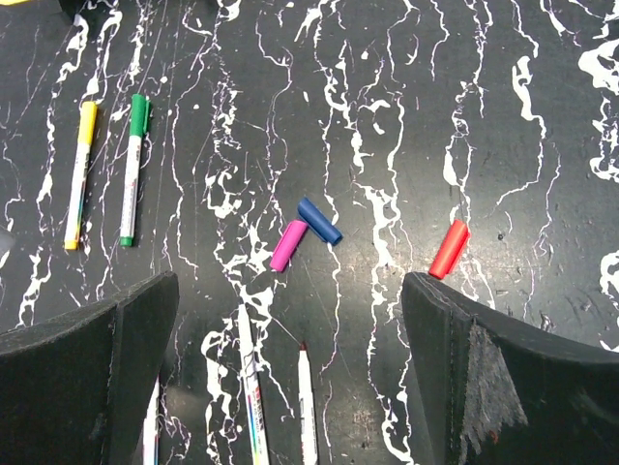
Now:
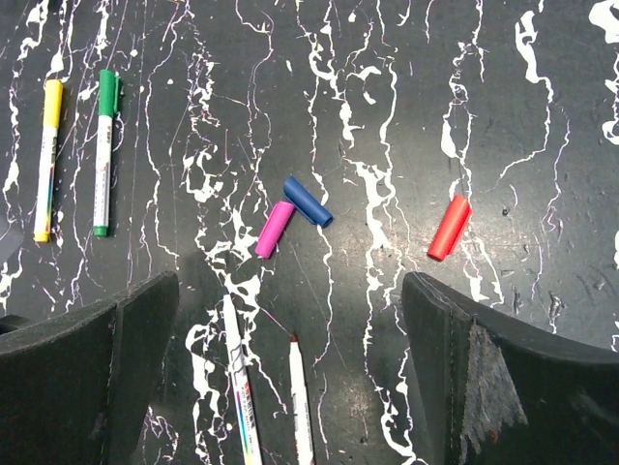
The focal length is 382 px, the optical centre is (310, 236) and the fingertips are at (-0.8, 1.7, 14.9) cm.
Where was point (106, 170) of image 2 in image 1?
[134, 186]
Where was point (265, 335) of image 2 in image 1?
[276, 343]
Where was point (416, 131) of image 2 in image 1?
[420, 160]
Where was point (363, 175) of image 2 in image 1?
[371, 199]
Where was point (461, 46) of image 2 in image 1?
[463, 85]
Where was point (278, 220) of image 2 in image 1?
[292, 237]
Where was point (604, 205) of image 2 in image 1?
[591, 234]
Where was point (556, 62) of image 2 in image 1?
[549, 103]
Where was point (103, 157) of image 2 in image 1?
[131, 173]
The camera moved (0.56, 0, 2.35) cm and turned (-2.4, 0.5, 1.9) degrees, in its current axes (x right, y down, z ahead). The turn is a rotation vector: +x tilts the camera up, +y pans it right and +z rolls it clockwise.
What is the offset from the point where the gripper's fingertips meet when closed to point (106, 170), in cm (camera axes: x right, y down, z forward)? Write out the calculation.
Same point in image 1: (134, 186)
Lens distortion: small
Corrected for the turn = (134, 186) rotated by (2.4, -0.5, -1.9) degrees = (127, 175)
Shift in x = 127 - 106 = 21 px
Pixels from centre = 127 - 310 = -183 px
Depth = (focal length · move right - pixels from centre · move ahead) / shift = (382 · 0.56 - (-183) · 2.35) / 21 = (213.92 - (-430.05)) / 21 = 643.97 / 21 = 30.7 cm
Right of the camera = (x - centre x) · depth / focal length = (106 - 310) · 30.7 / 382 = -16.4 cm
Down from the camera = (y - centre y) · depth / focal length = (170 - 236) · 30.7 / 382 = -5.3 cm
Offset = (right, down, depth) - fingertips = (-16.4, -5.3, 30.7) - (-0.8, 1.7, 14.9) = (-15.6, -7.0, 15.8) cm
If I closed now, would that point be between the fingertips? no
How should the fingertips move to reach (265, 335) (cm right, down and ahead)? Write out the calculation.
Same point in image 1: (276, 343)
Lens distortion: small
Corrected for the turn = (276, 343) rotated by (2.4, -0.5, -1.9) degrees = (276, 327)
Shift in x = 276 - 265 = 11 px
Pixels from centre = 276 - 310 = -34 px
Depth = (focal length · move right - pixels from centre · move ahead) / shift = (382 · 0.56 - (-34) · 2.35) / 11 = (213.92 - (-79.9)) / 11 = 293.82 / 11 = 26.7 cm
Right of the camera = (x - centre x) · depth / focal length = (265 - 310) · 26.7 / 382 = -3.1 cm
Down from the camera = (y - centre y) · depth / focal length = (335 - 236) · 26.7 / 382 = 6.9 cm
Offset = (right, down, depth) - fingertips = (-3.1, 6.9, 26.7) - (-0.8, 1.7, 14.9) = (-2.3, 5.2, 11.8) cm
If I closed now, would that point be between the fingertips? no
